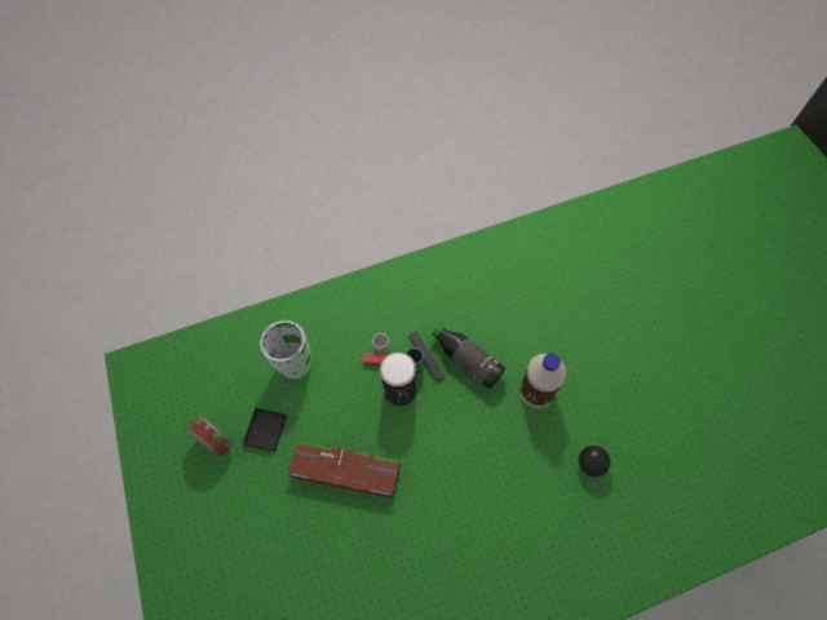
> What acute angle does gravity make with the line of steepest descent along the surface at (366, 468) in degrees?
about 90 deg
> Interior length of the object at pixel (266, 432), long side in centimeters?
about 6.9 cm
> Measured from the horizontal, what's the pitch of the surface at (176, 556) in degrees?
about 0 deg
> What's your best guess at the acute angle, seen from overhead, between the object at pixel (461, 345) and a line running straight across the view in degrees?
about 42 deg
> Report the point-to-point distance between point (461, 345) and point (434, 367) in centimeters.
about 7.6 cm
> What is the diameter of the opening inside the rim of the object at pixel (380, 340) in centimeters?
about 3.0 cm
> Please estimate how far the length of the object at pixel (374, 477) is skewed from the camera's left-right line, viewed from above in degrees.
about 11 deg
